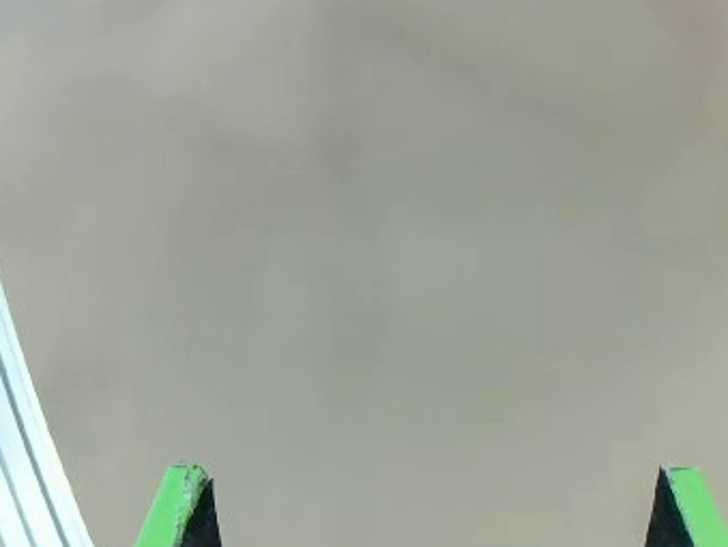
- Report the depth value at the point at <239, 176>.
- It's 43.0 cm away.
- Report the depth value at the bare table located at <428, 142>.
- It's 41.5 cm away.
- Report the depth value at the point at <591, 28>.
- It's 41.4 cm away.
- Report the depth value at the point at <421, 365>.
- It's 38.9 cm away.
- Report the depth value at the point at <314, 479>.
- It's 38.6 cm away.
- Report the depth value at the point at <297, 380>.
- It's 39.9 cm away.
